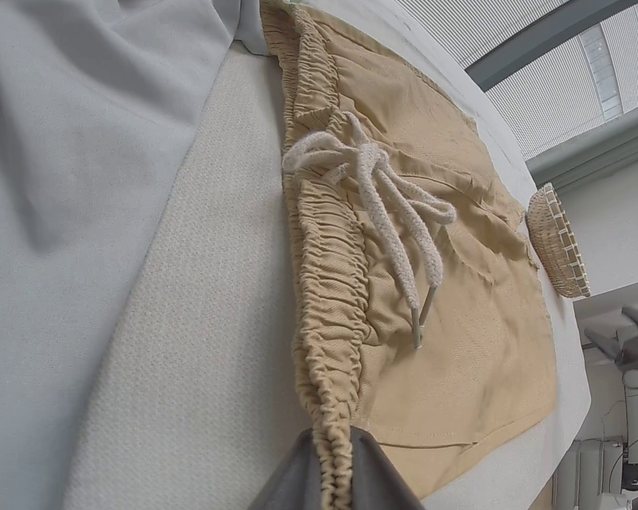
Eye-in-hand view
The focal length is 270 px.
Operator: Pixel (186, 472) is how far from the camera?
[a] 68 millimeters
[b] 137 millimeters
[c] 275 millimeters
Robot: a
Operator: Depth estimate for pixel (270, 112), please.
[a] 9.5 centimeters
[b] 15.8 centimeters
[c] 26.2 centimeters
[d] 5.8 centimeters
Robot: b
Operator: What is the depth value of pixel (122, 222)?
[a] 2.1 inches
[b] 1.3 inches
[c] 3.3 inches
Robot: c
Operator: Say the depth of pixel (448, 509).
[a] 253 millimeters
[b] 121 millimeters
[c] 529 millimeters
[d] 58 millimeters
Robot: b
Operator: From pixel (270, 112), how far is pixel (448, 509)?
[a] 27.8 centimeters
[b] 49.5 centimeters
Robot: a
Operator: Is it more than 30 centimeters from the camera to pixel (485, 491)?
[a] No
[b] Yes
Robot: a
